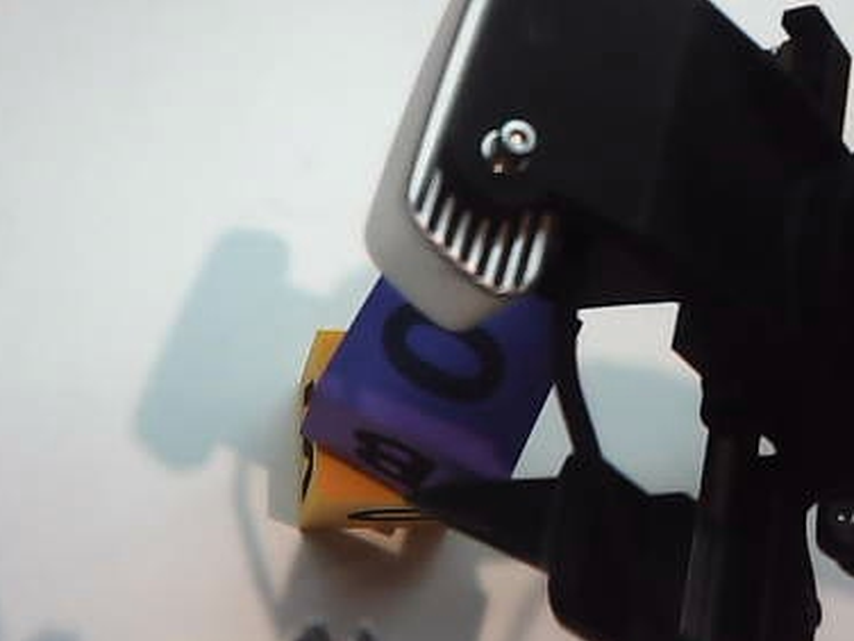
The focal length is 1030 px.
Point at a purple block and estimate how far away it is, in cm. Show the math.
Pixel: (416, 401)
Opposite edges: (347, 333), (532, 425)
Span in the image = sqrt((532 - 347)^2 + (425 - 333)^2) = 207 px
True span: about 5.1 cm
Distance = focal length * true span / span in the image = 1030 * 5.1 / 207 = 25.4 cm
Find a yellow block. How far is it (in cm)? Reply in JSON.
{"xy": [341, 496], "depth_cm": 29.2}
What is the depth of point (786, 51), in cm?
23.1
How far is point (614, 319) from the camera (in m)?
0.392
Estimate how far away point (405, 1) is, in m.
0.435
